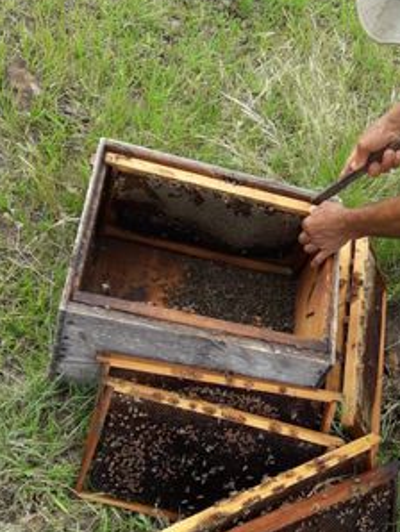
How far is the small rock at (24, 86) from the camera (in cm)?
372.5
